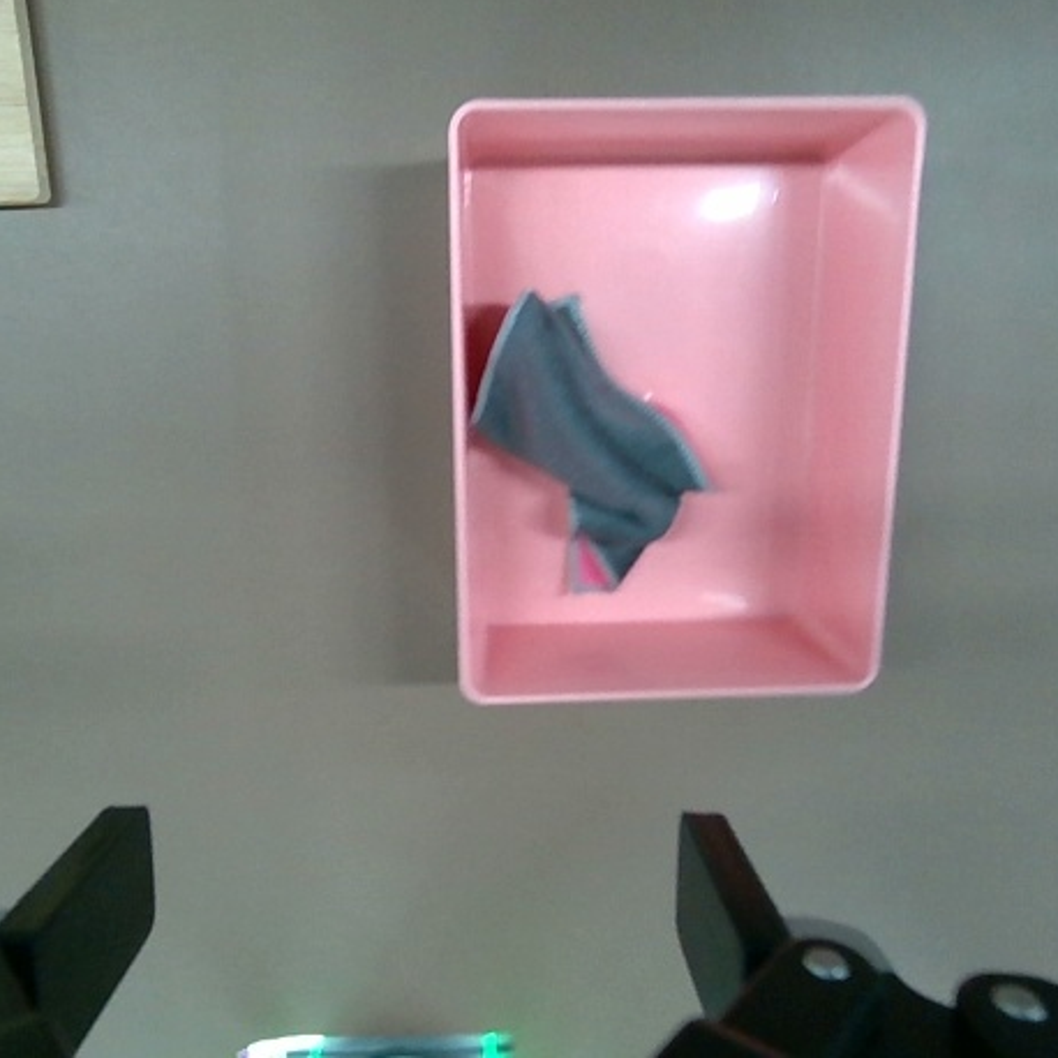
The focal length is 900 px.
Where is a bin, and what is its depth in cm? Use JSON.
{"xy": [664, 668], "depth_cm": 54.6}
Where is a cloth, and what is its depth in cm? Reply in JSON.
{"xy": [583, 435], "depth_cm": 56.1}
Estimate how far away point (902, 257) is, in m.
0.47
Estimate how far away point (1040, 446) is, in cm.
59.8
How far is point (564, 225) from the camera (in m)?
0.56
